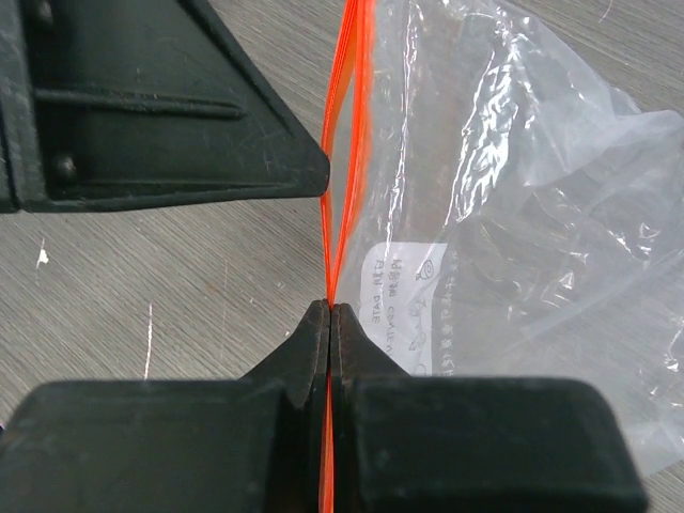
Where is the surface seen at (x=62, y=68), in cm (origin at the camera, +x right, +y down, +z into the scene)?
(-5.9, -4.1, 8.9)

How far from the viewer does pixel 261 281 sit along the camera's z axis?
29.7cm

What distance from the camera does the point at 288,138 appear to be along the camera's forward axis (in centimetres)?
12.2

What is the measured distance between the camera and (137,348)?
29.1cm

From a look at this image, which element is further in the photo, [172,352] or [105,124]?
[172,352]

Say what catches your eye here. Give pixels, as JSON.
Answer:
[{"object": "clear zip-top bag", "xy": [514, 203]}]

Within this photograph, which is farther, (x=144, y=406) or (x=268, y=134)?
(x=268, y=134)

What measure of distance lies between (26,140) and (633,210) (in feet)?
1.082

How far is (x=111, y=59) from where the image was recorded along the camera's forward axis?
94 millimetres

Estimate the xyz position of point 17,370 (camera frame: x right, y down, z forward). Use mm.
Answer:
(-226, 77, 294)

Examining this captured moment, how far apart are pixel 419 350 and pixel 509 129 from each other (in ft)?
0.558

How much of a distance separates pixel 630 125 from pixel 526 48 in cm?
9.3

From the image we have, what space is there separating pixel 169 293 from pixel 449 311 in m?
0.196

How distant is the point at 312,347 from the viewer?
10.0cm

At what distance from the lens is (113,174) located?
4.02 inches

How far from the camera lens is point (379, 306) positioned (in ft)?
0.925

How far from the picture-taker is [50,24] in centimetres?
8.8

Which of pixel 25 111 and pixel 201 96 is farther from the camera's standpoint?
pixel 201 96
